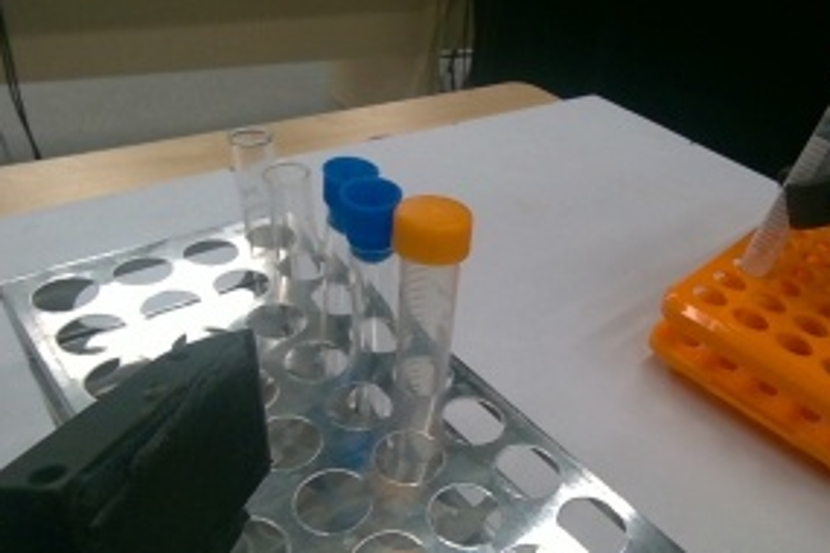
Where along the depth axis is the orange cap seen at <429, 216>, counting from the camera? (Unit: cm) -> 16.2 centimeters.
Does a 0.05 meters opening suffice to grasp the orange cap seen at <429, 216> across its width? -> Yep.
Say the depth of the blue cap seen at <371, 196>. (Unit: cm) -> 17.6 centimeters.
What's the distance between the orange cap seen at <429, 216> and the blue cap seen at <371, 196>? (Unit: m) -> 0.024 meters.
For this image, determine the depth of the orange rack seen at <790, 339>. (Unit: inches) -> 11.6 inches.
